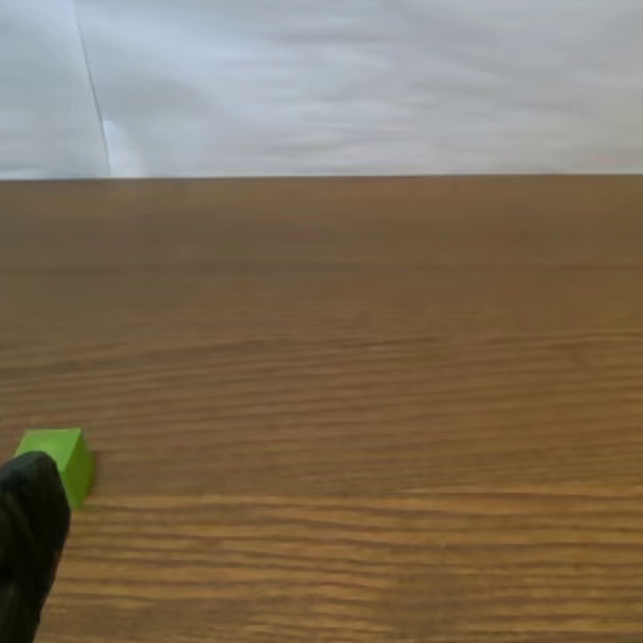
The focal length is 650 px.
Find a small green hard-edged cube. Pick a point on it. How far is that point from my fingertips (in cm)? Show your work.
Where the fingertips would meet: pixel (380, 492), depth ≈ 9.9 cm
Small green hard-edged cube: pixel (50, 438), depth ≈ 30.6 cm
Forward = object depth − fingertip depth = 30.6 − 9.9 = 20.7 cm
Right of the fingertips ≈ -15.6 cm
Down from the fingertips ≈ 3.8 cm
Distance = √(forward² + right² + down²) = √(20.7² + (-15.6)² + 3.8²) = 26.2 cm
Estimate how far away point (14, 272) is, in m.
0.478
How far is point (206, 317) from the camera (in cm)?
43.2
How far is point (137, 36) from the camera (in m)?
0.552
